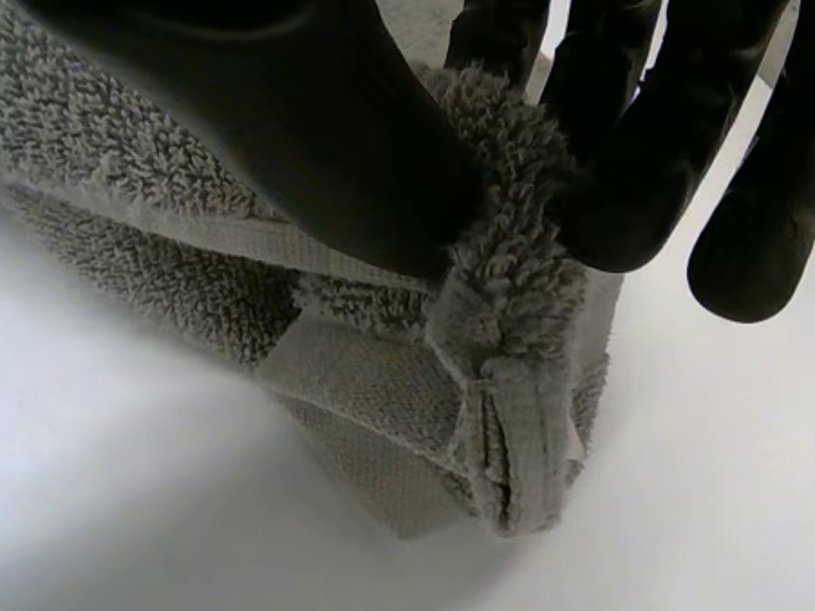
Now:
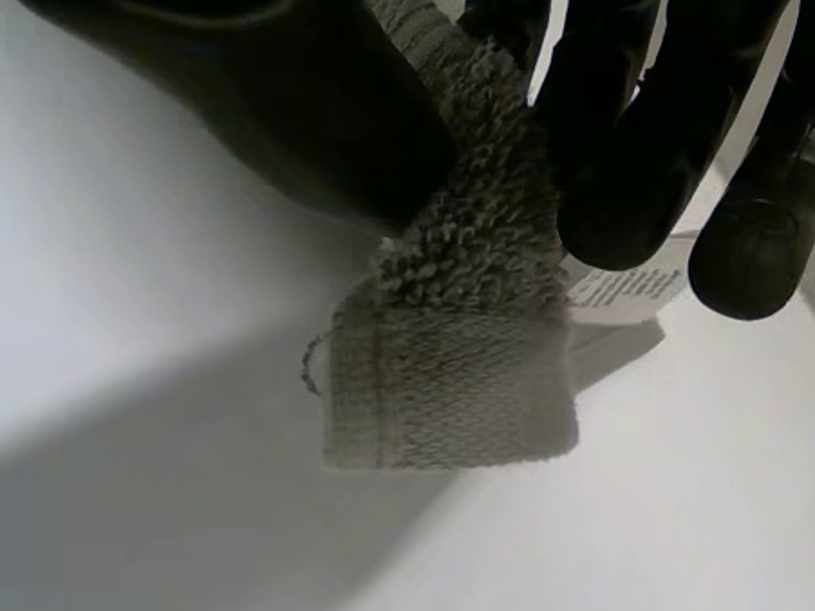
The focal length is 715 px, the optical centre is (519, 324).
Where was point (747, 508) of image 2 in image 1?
out of view
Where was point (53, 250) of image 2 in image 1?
[157, 431]
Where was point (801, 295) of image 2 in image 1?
out of view
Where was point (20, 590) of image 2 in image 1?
out of view
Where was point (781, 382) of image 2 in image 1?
out of view
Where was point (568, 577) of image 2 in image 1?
out of view
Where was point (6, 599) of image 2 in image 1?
out of view
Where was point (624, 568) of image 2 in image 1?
out of view
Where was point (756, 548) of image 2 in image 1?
out of view
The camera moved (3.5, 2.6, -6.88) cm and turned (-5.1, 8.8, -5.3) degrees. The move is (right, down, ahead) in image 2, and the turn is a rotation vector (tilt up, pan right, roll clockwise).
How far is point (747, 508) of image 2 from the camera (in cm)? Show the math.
Same point in image 1: out of view, so can't triangulate
Depth by eye ≈ 43.1 cm
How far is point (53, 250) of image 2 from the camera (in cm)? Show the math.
Same point in image 1: (157, 431)
Lens distortion: small
Corrected for the turn = (157, 431) rotated by (5.1, -8.8, 5.3) degrees = (3, 332)
Disparity in y = 332 - 250 = 82 px
Pixels from centre = 332 - 324 = 8 px
Depth = (focal length × move down - pixels from centre × move ahead) / disparity = (715 × 2.6 - 8 × (-6.88)) / 82 = (1859 - (-55.04)) / 82 = 1914.04 / 82 = 23.3 cm
